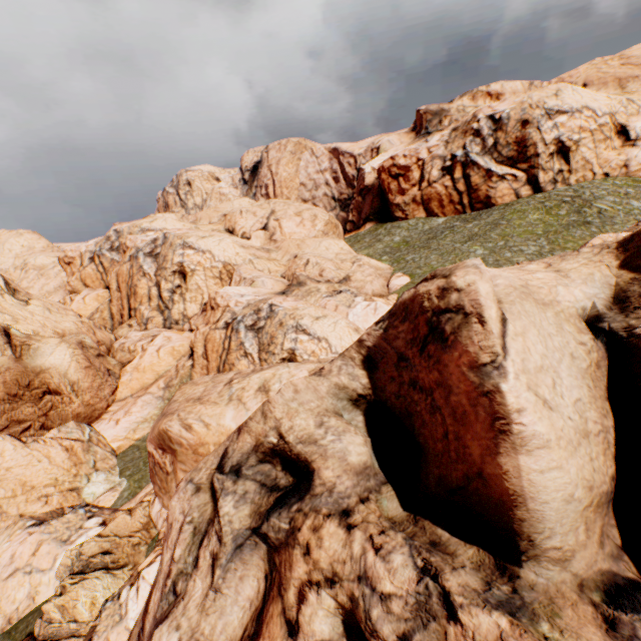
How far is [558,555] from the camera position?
8.59 feet

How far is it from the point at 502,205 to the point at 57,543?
56.1m

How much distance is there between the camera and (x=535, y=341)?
9.96 ft

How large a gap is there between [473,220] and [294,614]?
5150cm

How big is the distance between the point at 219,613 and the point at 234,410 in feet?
11.9

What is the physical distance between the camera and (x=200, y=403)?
7320 mm

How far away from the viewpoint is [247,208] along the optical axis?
2333 inches

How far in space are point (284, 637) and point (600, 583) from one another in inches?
108

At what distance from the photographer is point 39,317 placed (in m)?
28.7

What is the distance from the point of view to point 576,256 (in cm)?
420

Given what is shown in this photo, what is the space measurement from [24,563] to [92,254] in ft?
182

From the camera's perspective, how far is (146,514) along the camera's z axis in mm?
8180

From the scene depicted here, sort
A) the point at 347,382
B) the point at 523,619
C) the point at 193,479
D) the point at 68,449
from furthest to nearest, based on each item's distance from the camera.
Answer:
the point at 68,449 → the point at 193,479 → the point at 347,382 → the point at 523,619

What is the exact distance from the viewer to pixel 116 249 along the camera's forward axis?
54500 millimetres

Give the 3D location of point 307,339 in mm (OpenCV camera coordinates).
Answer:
(-923, 1367, 23641)

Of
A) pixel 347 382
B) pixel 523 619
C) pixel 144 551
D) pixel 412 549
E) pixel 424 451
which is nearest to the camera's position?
pixel 523 619

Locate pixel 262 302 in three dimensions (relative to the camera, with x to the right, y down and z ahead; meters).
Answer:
(-4.76, -1.45, 26.52)

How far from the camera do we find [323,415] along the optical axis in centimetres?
425

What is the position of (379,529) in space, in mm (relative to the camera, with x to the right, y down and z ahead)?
(592, 2109, 3236)

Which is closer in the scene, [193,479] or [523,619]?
[523,619]

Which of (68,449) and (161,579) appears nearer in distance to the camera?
(161,579)

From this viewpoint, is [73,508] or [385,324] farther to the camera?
[73,508]

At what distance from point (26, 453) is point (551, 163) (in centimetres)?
6331
